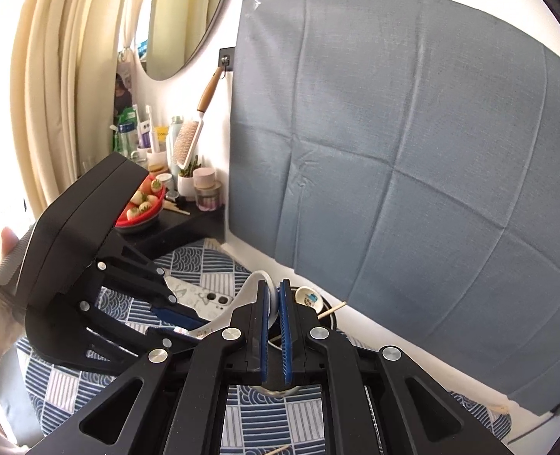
1. Am I right that the spot at pixel x=161, y=153 is closer to the camera than the spot at pixel x=171, y=370, or not?
Nope.
2. Tell me which of the spot at pixel x=99, y=84 and the spot at pixel x=396, y=353 sits nearer to the lens.
The spot at pixel x=396, y=353 is closer to the camera.
3. Could you estimate how far the spot at pixel x=456, y=205 is from the camera in inches?
10.8 in, roughly.
